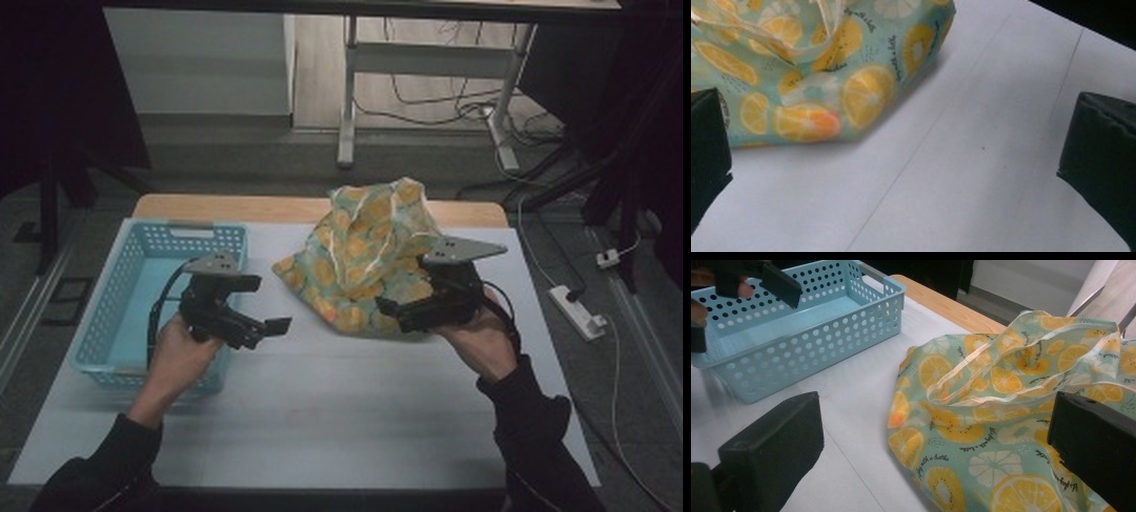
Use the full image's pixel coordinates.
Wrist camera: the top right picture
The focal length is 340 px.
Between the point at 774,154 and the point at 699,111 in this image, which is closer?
the point at 699,111

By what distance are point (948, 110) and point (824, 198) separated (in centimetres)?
14.6

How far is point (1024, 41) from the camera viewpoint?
1.429 ft

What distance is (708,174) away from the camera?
0.071 meters

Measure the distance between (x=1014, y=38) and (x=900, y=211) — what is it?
28.7cm

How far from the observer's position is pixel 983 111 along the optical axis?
0.336 meters

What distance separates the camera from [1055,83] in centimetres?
39.8

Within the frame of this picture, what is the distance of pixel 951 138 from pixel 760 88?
16.3 cm

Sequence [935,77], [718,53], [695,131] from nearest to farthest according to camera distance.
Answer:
[695,131] → [718,53] → [935,77]

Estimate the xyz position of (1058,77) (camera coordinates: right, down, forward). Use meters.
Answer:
(0.163, -0.055, 0.409)

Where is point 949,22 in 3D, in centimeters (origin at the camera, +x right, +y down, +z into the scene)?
(3.2, -9.6, 32.3)

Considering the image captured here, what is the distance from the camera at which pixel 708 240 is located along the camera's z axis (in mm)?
192

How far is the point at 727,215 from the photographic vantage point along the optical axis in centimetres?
20.5

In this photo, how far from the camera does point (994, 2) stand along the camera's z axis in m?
0.479

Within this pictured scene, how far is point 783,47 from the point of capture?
238 mm

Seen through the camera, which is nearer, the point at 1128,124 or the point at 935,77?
the point at 1128,124

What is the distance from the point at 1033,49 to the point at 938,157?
225mm
